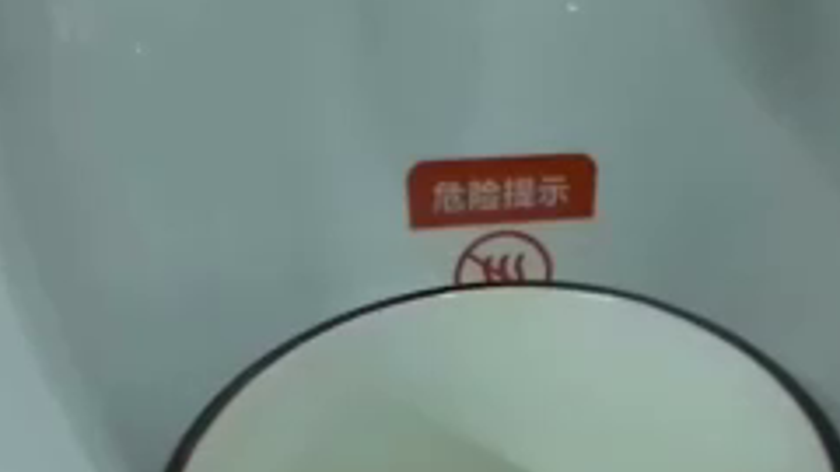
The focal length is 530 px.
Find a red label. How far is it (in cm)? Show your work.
Pixel: (537, 187)
Opposite edges: (407, 196), (596, 185)
Span in pixels = √((596 − 407)² + (196 − 185)²) = 189 px
True span ≈ 3.2 cm
Depth = focal length × true span / span in pixels = 530 × 3.2 / 189 = 9.0 cm
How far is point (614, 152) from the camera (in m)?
0.087
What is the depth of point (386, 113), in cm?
7.8
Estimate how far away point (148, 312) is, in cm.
7.8
